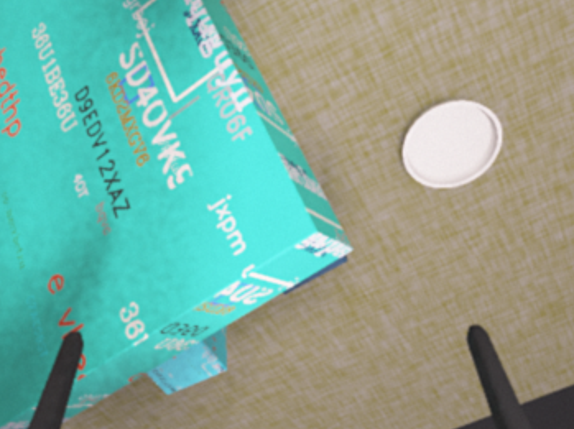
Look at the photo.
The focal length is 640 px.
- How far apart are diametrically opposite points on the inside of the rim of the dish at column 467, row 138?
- about 0.052 m
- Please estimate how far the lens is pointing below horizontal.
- about 54°
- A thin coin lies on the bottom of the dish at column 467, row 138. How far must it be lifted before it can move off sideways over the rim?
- about 0.006 m
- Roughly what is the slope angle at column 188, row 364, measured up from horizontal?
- about 0°
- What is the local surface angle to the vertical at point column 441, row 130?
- about 90°
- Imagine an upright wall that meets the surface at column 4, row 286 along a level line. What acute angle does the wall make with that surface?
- about 33°
